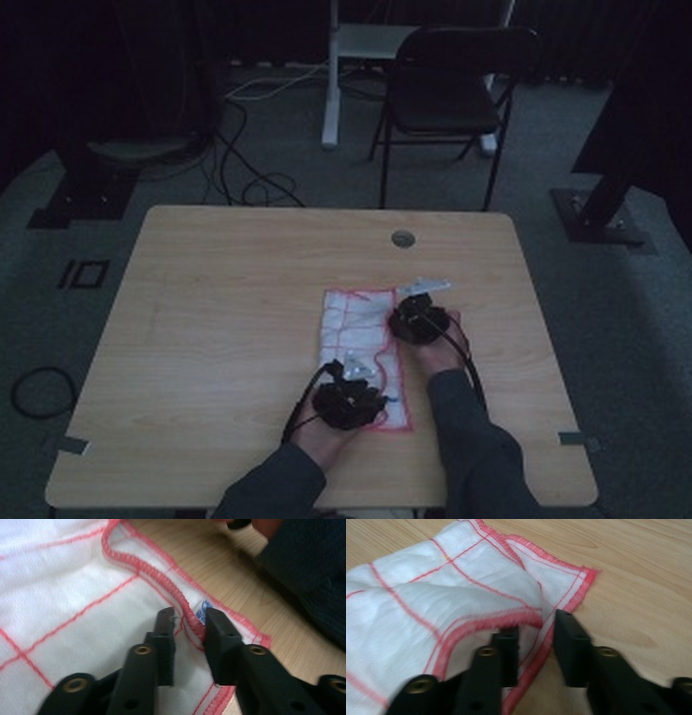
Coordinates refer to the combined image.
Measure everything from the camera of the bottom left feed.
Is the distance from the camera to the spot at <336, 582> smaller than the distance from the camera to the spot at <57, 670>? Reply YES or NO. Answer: NO
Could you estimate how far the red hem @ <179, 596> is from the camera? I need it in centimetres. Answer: 10.7
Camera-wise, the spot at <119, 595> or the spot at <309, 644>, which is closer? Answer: spot at <119, 595>
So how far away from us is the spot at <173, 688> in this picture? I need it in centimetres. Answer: 10.4
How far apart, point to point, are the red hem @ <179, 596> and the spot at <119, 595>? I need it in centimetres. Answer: 3.6
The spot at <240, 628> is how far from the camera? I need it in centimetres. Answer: 12.3
